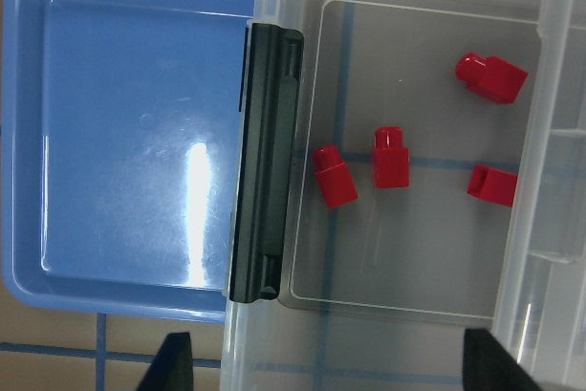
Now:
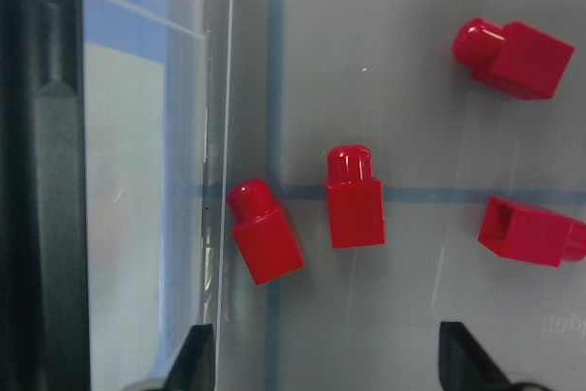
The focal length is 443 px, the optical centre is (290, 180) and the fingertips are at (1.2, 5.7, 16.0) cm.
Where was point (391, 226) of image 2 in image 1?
[412, 179]
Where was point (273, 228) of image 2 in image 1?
[341, 173]
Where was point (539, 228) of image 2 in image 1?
[502, 183]
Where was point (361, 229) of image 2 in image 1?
[395, 177]
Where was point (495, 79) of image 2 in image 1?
[480, 90]
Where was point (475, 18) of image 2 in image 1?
[469, 52]
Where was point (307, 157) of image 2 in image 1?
[359, 135]
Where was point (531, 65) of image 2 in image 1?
[501, 82]
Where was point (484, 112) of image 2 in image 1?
[472, 110]
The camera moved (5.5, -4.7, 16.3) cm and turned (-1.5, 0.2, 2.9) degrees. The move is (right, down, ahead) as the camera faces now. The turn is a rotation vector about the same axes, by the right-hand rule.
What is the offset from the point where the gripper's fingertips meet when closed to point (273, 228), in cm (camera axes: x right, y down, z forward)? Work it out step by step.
In image 1: (341, 173)
Lens distortion: small
Corrected for the turn = (341, 173) rotated by (1.5, -0.2, -2.9) degrees = (339, 159)
Parallax in y = 159 − 228 = -69 px
Pixels from centre = 159 − 180 = -21 px
Depth = (focal length × move down − pixels from centre × move ahead) ÷ parallax = (443 × (-4.7) − (-21) × 16.3) ÷ (-69) = (-2082.1 − (-342.3)) ÷ (-69) = -1739.8 ÷ (-69) = 25.2 cm
Right of the camera = (x − centre x) × depth ÷ focal length = (273 − 290) × 25.2 ÷ 443 = -1.0 cm
Down from the camera = (y − centre y) × depth ÷ focal length = (228 − 180) × 25.2 ÷ 443 = 2.7 cm
From the fingertips = (right, down, depth) − fingertips = (-1.0, 2.7, 25.2) − (1.2, 5.7, 16.0) = (-2.2, -3.0, 9.2) cm
Would the fingertips close on that exact spot? no
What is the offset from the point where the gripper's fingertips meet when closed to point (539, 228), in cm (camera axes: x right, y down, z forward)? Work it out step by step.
In image 1: (502, 183)
Lens distortion: small
Corrected for the turn = (502, 183) rotated by (1.5, -0.2, -2.9) degrees = (500, 161)
Parallax in y = 161 − 228 = -67 px
Pixels from centre = 161 − 180 = -19 px
Depth = (focal length × move down − pixels from centre × move ahead) ÷ parallax = (443 × (-4.7) − (-19) × 16.3) ÷ (-67) = (-2082.1 − (-309.7)) ÷ (-67) = -1772.4 ÷ (-67) = 26.5 cm
Right of the camera = (x − centre x) × depth ÷ focal length = (539 − 290) × 26.5 ÷ 443 = 14.9 cm
Down from the camera = (y − centre y) × depth ÷ focal length = (228 − 180) × 26.5 ÷ 443 = 2.9 cm
From the fingertips = (right, down, depth) − fingertips = (14.9, 2.9, 26.5) − (1.2, 5.7, 16.0) = (13.7, -2.8, 10.5) cm
Would the fingertips close on that exact spot? no
